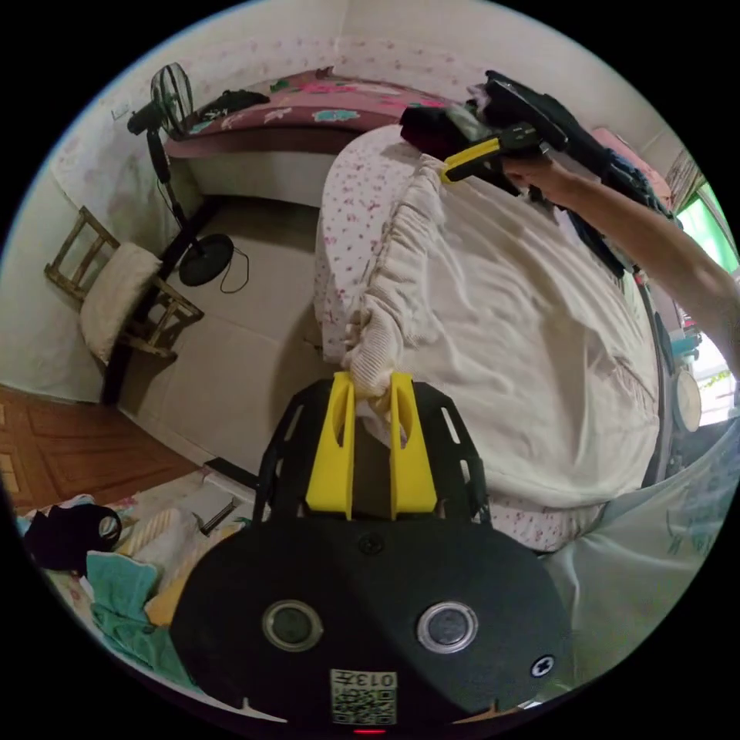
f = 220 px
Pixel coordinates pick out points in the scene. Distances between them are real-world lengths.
measured distance the point at (267, 354) to the point at (498, 210) ... 34.3 inches
Euclidean distance the point at (351, 183) to the point at (247, 287) ... 33.1 inches
lens-to-point at (247, 287) distance ... 33.3 inches
estimated depth of the point at (498, 210) ... 9.7 inches
the point at (218, 432) camera depth ... 29.0 inches
the point at (428, 196) → the point at (417, 419) length ... 12.1 inches
camera distance difference the point at (351, 183) vs the point at (417, 419) ... 5.3 inches
